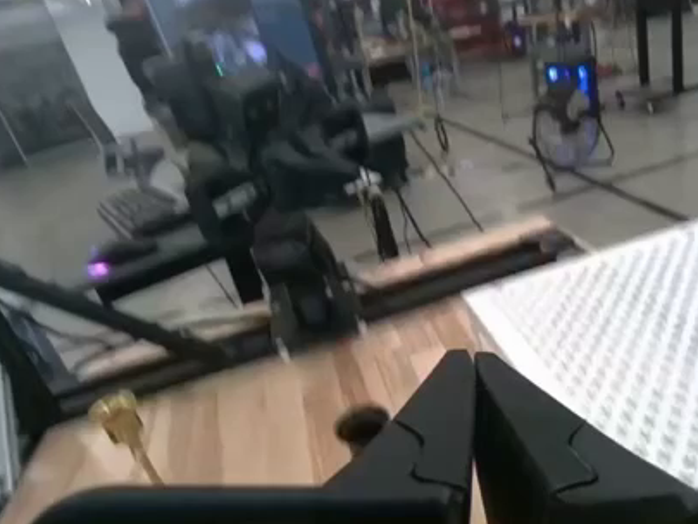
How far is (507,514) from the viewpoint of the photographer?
73 mm

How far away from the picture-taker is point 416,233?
3.280 m

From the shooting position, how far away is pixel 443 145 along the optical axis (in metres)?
4.823

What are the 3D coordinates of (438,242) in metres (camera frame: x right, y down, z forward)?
(0.501, -0.109, 3.079)

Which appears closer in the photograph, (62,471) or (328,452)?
(328,452)

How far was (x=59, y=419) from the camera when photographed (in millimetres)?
750

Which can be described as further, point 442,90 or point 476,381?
point 442,90

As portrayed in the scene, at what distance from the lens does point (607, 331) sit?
0.350 m

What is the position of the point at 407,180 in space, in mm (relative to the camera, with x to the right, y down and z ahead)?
(457, -622, 4280)

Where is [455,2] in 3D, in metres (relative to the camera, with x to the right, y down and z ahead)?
(0.934, -2.249, 4.835)

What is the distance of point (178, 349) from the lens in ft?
2.438

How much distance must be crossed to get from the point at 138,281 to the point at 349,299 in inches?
18.11

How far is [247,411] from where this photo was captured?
0.658m

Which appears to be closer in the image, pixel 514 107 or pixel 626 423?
pixel 626 423

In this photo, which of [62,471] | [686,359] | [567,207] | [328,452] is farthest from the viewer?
[567,207]

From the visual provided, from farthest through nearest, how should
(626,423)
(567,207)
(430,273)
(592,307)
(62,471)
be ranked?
(567,207)
(430,273)
(62,471)
(592,307)
(626,423)

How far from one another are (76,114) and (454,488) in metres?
5.542

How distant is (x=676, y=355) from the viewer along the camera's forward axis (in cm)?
30.9

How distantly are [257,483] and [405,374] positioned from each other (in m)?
0.194

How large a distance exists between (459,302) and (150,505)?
72.8cm

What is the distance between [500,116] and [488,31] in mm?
767

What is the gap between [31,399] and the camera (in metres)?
0.730

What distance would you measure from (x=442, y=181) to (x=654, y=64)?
221.5 cm
